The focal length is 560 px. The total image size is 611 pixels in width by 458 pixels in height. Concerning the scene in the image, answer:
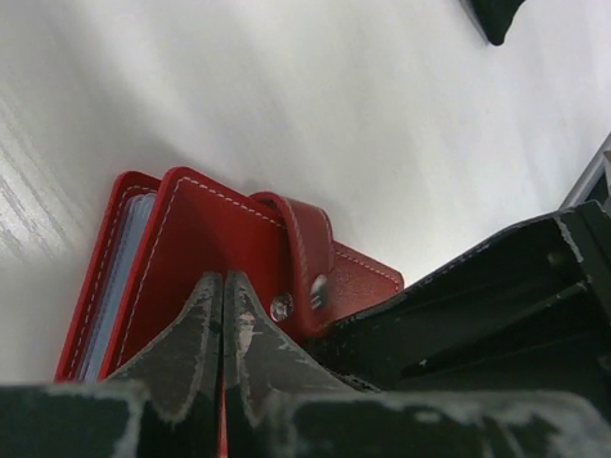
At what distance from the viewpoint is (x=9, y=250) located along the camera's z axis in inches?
5.08

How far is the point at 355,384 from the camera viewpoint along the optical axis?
0.153 m

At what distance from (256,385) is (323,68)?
0.145 metres

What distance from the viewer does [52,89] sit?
0.434 feet

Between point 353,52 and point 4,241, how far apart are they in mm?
139

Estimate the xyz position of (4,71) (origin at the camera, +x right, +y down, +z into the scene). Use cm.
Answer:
(-7.2, -3.8, 12.4)

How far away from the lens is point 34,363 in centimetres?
13.6

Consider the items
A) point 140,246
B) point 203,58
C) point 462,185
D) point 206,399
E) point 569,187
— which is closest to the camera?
point 206,399

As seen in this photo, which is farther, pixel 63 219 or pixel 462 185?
pixel 462 185

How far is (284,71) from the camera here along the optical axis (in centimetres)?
18.5

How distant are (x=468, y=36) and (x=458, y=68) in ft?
0.054

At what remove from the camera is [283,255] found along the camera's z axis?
164mm

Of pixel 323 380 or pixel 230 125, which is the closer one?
pixel 323 380

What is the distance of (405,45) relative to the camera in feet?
0.747

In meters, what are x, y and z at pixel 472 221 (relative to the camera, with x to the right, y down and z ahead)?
(0.077, -0.004, 0.273)

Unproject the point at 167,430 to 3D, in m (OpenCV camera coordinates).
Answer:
(-0.010, 0.014, 0.039)

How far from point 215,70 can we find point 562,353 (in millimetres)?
118

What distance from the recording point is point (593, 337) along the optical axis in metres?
0.132

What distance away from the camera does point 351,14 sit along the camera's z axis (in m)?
0.205

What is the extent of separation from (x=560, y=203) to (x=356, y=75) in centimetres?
18.0

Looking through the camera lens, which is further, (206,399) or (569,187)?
(569,187)

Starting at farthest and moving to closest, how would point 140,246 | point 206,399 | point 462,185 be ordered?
point 462,185, point 140,246, point 206,399

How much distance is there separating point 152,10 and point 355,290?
10.4 cm
